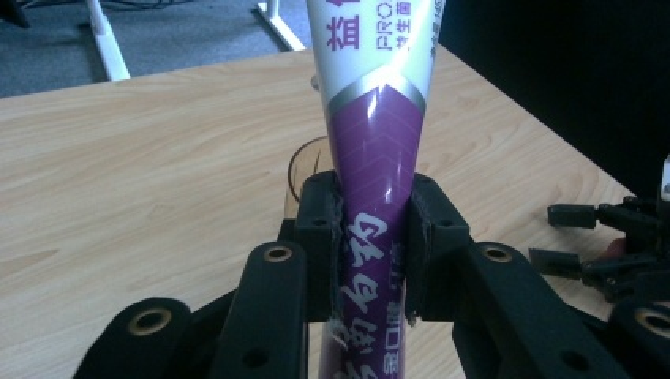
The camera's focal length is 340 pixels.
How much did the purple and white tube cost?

The photo doesn't show what the tube cost, so I can't tell.

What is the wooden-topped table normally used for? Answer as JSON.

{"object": "table", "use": "providing a flat surface to work at or put things on"}

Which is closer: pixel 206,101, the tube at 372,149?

the tube at 372,149

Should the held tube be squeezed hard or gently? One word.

Gently

